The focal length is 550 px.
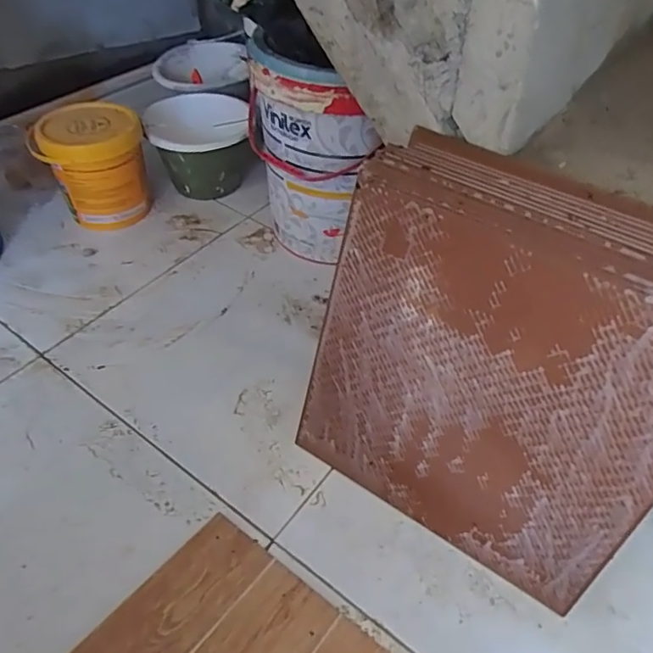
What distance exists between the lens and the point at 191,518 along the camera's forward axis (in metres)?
0.717

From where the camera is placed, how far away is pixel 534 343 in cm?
54.3

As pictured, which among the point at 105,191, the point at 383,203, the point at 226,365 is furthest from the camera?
the point at 105,191

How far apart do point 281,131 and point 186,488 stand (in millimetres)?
584

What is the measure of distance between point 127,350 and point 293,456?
1.139 feet

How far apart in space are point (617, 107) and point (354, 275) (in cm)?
46.8

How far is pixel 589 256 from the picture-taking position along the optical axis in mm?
508

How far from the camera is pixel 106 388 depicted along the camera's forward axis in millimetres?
857

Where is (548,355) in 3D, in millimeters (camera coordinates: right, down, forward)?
(218, 29, 540)

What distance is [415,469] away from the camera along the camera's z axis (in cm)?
68.9

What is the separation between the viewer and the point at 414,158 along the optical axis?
24.43 inches

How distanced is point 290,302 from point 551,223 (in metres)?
0.541

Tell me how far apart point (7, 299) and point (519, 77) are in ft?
2.957

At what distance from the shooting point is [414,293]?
59.5cm

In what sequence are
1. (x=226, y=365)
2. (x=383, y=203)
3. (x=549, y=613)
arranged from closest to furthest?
1. (x=383, y=203)
2. (x=549, y=613)
3. (x=226, y=365)

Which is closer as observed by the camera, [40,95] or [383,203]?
[383,203]

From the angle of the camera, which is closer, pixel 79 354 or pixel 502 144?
pixel 502 144

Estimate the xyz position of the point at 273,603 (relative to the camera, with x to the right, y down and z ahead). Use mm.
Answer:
(-62, 323, 640)

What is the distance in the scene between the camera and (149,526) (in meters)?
0.706

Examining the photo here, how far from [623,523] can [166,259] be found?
2.873ft

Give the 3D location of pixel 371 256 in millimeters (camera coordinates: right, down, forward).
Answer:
(49, -78, 608)

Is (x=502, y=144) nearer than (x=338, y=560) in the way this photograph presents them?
Yes

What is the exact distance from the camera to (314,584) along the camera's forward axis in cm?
66.6
